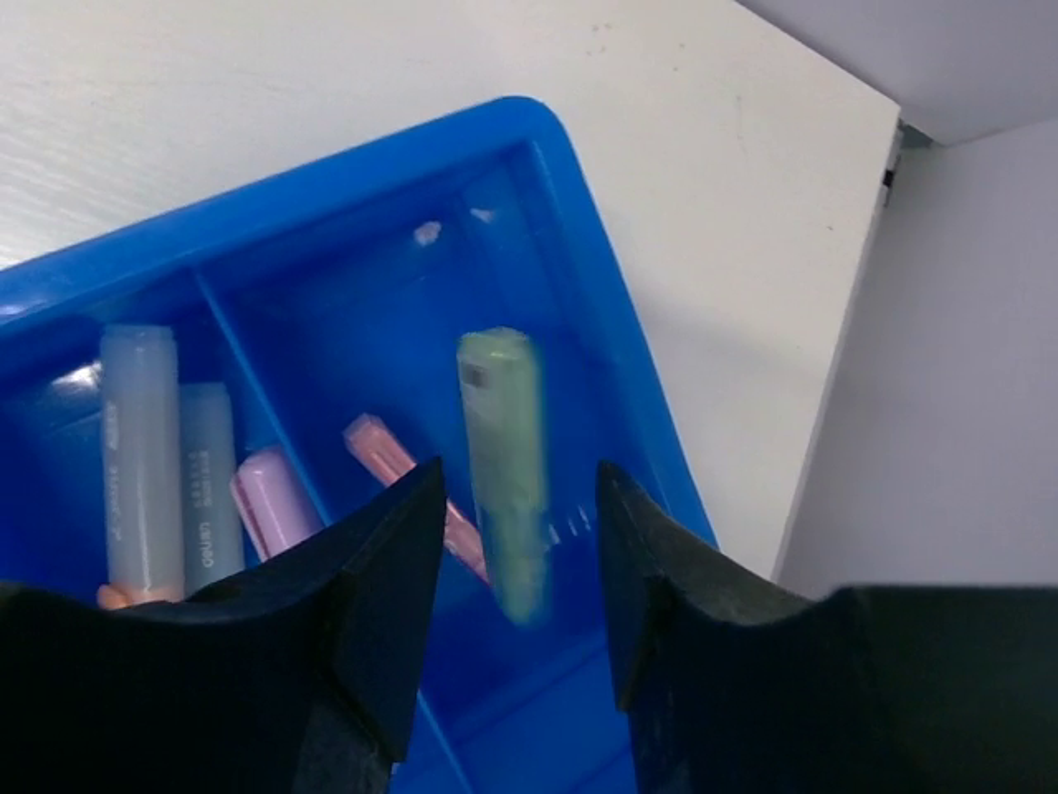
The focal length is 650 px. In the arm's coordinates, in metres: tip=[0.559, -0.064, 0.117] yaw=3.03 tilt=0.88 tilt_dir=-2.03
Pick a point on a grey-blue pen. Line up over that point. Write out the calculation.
Grey-blue pen: pixel (215, 558)
Where the gripper would land: (433, 430)
Offset right in the picture ≈ -0.071 m
Offset up in the picture ≈ -0.034 m
Picture right, in the arm's axes = (cos(yaw), sin(yaw)) = (cos(3.03), sin(3.03)) = (-0.994, 0.111)
Picture up, in the arm's axes = (-sin(yaw), cos(yaw)) = (-0.111, -0.994)
Move = offset right * picture right + offset up * picture up = -0.071 * (-0.994, 0.111) + (-0.034) * (-0.111, -0.994) = (0.074, 0.026) m
New position = tip + move = (0.559, -0.064) + (0.074, 0.026) = (0.633, -0.038) m
Distance to move = sqrt(0.074^2 + 0.026^2) = 0.078 m
Lined up before moving (within 0.02 m)? 0.078 >= 0.02, so no
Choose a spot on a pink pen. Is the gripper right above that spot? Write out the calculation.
Pink pen: pixel (372, 445)
Where the gripper would land: (433, 430)
Offset right in the picture ≈ -0.023 m
Offset up in the picture ≈ -0.003 m
Picture right, in the arm's axes = (cos(yaw), sin(yaw)) = (cos(3.03), sin(3.03)) = (-0.994, 0.111)
Picture up, in the arm's axes = (-sin(yaw), cos(yaw)) = (-0.111, -0.994)
Move = offset right * picture right + offset up * picture up = -0.023 * (-0.994, 0.111) + (-0.003) * (-0.111, -0.994) = (0.023, 0.000) m
New position = tip + move = (0.559, -0.064) + (0.023, 0.000) = (0.582, -0.064) m
Distance to move = sqrt(0.023^2 + 0.000^2) = 0.023 m
Lined up (within 0.02 m)? 0.023 >= 0.02, so no
